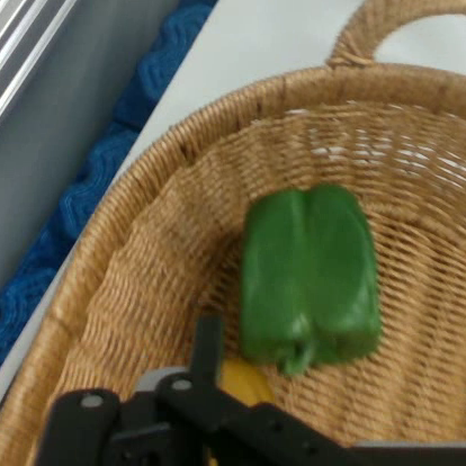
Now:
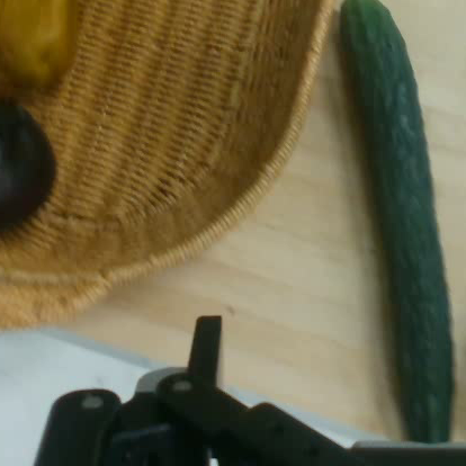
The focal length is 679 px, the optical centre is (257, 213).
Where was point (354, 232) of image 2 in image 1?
out of view
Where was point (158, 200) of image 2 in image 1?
out of view
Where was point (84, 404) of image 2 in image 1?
on the gripper
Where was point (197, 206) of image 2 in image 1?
out of view
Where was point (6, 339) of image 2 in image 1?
out of view
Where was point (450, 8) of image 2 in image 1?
out of view
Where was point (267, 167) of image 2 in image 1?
out of view
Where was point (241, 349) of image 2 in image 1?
out of view
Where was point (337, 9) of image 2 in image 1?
out of view
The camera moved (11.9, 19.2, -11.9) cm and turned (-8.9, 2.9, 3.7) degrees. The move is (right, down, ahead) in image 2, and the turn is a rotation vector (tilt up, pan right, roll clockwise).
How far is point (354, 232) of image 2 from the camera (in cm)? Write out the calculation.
Match in image 1: out of view, so can't triangulate
Depth ~ 43.8 cm
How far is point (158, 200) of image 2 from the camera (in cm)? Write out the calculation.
Match in image 1: out of view, so can't triangulate
Depth ~ 43.4 cm
